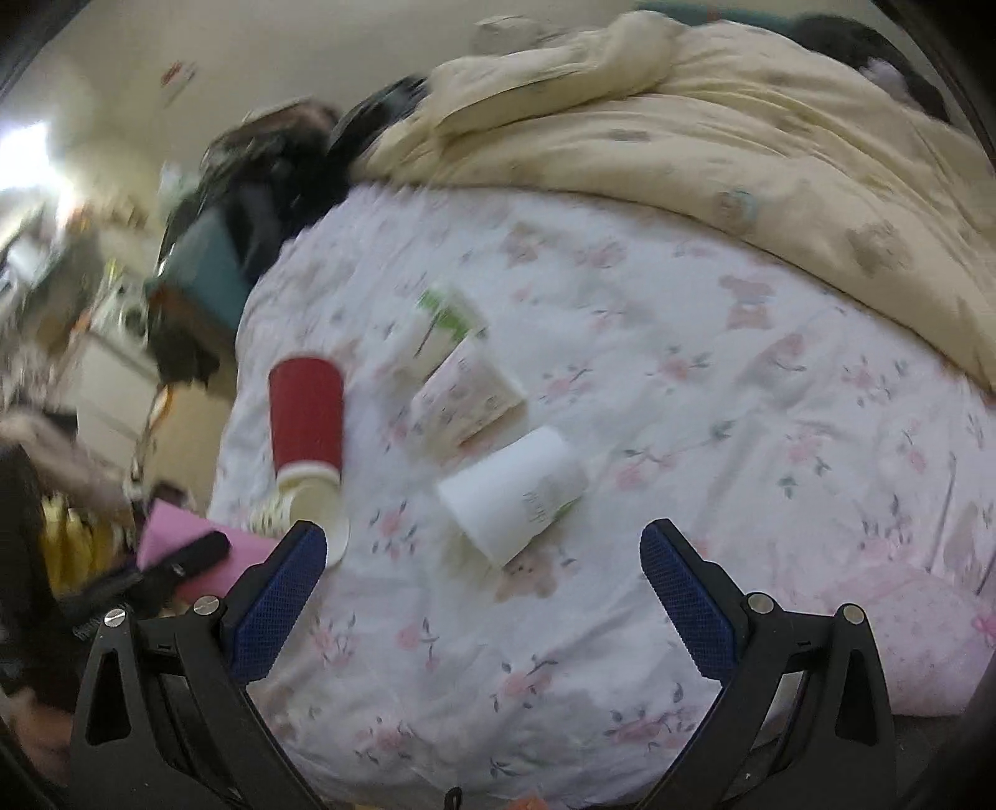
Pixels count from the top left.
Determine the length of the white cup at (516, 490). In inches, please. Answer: 3.2 inches.
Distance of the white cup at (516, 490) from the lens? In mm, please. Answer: 215 millimetres.
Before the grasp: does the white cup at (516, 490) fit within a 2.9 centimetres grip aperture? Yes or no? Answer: No.
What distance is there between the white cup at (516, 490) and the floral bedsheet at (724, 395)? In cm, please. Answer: 16.5 centimetres.
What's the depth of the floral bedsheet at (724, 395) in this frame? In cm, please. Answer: 23.6 centimetres.
